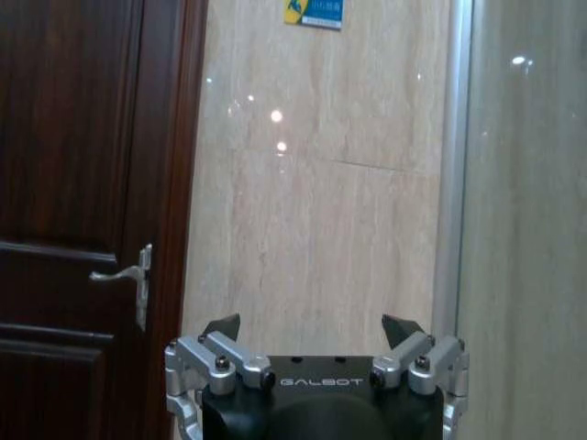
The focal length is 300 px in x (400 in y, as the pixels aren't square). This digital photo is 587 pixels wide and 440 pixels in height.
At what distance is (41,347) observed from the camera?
68.4 centimetres

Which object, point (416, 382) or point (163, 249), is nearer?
point (416, 382)

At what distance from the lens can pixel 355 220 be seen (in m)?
0.612

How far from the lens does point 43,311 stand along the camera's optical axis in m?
0.684

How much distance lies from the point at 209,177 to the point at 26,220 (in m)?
0.464

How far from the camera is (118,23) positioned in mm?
703

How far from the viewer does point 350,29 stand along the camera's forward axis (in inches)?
24.52

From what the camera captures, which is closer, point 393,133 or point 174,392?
point 174,392

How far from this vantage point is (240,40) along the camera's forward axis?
2.016 ft

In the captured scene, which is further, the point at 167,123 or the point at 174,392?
the point at 167,123

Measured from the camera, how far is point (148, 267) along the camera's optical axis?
2.220 feet

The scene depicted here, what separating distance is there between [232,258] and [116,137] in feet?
1.216

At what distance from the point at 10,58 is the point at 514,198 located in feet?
3.719

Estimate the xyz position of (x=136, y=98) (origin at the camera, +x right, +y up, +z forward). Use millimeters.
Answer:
(-382, 224, 700)

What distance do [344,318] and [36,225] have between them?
71.9cm

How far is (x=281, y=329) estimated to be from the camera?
60.2 centimetres

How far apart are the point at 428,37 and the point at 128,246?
75.0 centimetres

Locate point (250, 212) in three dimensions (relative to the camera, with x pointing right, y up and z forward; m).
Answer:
(-0.095, 0.020, 0.605)

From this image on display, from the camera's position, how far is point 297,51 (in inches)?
24.33

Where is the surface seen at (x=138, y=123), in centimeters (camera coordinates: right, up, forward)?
(-37.7, 18.0, 69.9)

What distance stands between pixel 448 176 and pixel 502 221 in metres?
0.124
